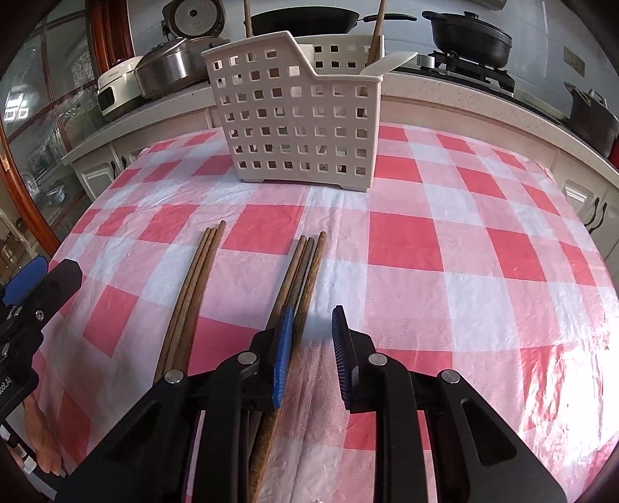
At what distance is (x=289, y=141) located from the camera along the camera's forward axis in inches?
7.52

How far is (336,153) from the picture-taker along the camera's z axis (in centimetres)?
18.9

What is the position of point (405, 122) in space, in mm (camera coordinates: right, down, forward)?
(159, -225, 334)

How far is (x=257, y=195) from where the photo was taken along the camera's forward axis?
0.22 m

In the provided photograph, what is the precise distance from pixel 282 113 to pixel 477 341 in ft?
0.72

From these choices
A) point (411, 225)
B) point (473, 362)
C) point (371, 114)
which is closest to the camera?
point (473, 362)

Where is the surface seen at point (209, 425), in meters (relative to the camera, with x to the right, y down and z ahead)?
(-0.026, 0.044, 0.046)

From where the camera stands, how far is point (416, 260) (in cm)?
15.8

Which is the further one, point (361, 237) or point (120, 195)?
point (120, 195)

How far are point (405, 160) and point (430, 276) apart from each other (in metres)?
0.17

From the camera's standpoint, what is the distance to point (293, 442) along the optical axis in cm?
9.0

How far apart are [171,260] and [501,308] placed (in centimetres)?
25.7

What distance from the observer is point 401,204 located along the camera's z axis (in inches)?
7.82

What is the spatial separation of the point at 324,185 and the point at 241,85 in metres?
0.12

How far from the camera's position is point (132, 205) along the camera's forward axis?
0.820 feet

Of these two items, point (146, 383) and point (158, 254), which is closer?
point (146, 383)

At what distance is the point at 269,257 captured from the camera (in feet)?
0.56
